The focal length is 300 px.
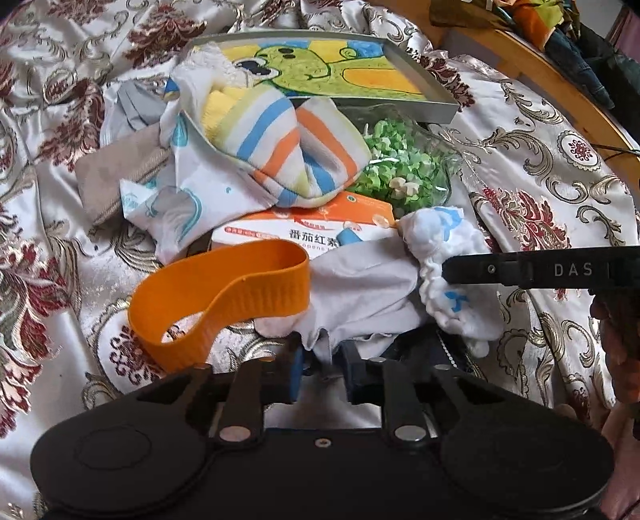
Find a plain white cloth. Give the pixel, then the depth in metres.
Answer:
(360, 288), 0.166 metres

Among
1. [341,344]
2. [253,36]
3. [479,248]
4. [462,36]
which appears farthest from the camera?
[462,36]

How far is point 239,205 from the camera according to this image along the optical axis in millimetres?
164

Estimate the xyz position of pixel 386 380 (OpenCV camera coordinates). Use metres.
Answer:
(0.020, 0.033, 0.088)

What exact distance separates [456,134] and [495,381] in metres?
0.340

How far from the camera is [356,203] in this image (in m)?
0.216

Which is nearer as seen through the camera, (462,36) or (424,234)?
(424,234)

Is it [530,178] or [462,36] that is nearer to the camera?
[530,178]

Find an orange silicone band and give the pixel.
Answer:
(224, 296)

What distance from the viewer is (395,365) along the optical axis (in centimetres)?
9.8

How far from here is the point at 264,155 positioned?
0.163 metres

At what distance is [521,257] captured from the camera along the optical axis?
11.9 cm

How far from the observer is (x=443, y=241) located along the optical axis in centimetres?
17.2

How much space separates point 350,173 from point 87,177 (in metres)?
0.207

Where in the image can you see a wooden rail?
(558,78)

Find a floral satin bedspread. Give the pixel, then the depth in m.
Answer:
(539, 168), 0.345 m

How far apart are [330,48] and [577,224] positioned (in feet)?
1.598

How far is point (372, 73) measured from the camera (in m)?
0.389

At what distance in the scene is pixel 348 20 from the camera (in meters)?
0.461

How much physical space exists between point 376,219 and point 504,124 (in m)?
0.336

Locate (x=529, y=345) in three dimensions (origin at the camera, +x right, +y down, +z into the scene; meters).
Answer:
(0.196, 0.067, 0.231)
